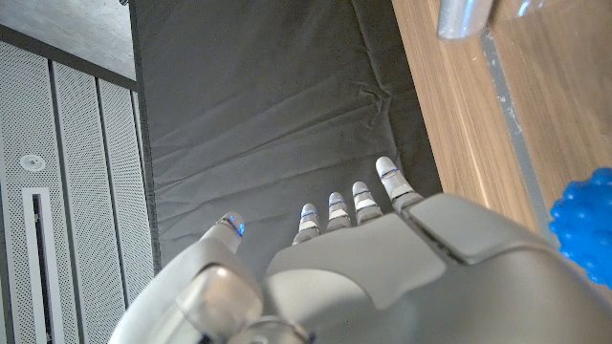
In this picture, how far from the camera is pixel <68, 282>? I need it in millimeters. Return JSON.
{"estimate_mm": 1003}

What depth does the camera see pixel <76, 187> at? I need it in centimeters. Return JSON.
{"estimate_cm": 110.5}

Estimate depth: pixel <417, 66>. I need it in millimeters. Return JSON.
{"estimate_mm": 443}

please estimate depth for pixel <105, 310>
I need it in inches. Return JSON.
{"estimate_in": 43.4}

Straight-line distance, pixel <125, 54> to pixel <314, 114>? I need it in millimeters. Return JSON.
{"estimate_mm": 1463}

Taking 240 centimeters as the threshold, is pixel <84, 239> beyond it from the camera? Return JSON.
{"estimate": false}

